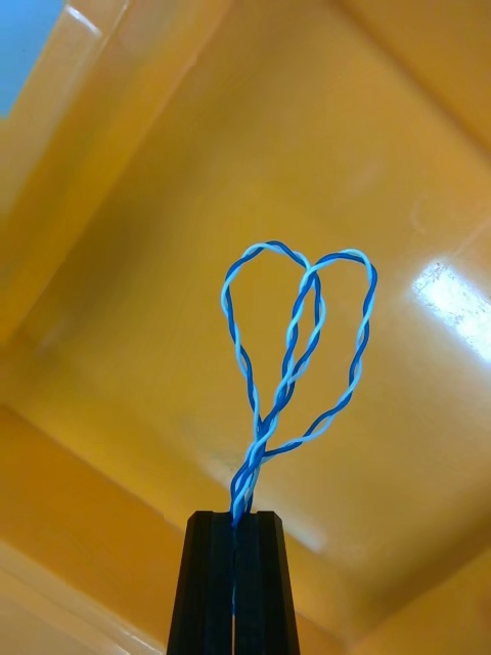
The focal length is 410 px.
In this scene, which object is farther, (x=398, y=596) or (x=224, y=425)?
(x=398, y=596)

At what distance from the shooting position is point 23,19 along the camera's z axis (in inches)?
6.94

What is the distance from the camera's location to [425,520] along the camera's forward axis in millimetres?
242

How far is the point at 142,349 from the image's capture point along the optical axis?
221mm

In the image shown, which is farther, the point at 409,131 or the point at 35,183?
the point at 409,131

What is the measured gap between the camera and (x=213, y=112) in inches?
7.19

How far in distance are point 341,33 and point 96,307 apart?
17.2cm

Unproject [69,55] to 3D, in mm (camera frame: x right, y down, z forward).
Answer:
(-50, -82, 120)

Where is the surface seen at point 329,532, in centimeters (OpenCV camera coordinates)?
(5.8, 12.8, 25.0)

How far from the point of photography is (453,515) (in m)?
0.239

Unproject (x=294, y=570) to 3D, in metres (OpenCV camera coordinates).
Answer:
(0.037, 0.159, 0.262)

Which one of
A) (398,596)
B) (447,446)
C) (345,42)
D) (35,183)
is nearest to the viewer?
(35,183)

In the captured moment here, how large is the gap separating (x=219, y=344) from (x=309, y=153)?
10.4 centimetres

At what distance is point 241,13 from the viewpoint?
0.170m

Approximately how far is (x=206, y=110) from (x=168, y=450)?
0.184 m

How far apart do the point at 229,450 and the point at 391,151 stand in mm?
178

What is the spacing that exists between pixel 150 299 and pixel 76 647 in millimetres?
183

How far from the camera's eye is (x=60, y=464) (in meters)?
0.237

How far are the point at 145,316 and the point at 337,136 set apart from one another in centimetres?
12.8

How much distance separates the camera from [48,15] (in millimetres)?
176

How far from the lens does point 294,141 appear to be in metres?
0.184

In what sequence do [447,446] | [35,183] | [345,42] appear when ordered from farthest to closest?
[447,446], [345,42], [35,183]

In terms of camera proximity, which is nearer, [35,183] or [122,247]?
[35,183]
